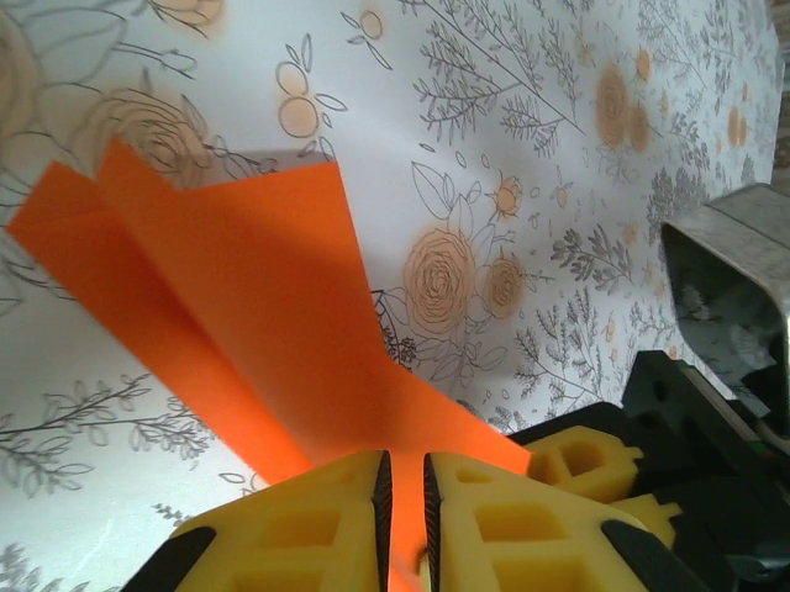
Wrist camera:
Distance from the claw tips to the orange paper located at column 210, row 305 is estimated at 2.3 inches.
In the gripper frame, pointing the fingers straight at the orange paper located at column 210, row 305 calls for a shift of 1.8 inches left and 0.9 inches up.
